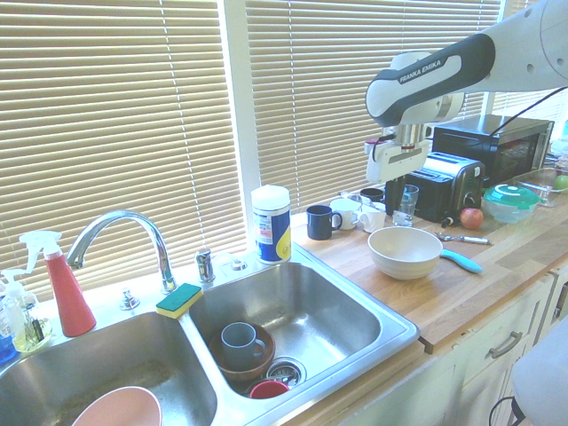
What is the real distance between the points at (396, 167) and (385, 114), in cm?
18.4
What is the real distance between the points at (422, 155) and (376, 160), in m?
0.171
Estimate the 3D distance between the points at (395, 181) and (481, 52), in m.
0.372
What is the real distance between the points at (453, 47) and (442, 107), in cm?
15.9
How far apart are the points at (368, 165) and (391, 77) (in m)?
0.197
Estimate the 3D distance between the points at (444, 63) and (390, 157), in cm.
27.2
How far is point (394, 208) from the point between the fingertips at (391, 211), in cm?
2.0
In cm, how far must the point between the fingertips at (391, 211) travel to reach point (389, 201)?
3.5
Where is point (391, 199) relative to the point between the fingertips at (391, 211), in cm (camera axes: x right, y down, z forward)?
-0.9, -2.9, -2.9
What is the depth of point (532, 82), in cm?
43.0
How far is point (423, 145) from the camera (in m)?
0.803
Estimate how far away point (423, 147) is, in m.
0.808
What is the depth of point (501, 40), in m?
0.428
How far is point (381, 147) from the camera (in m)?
0.716
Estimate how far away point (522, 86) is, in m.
0.444
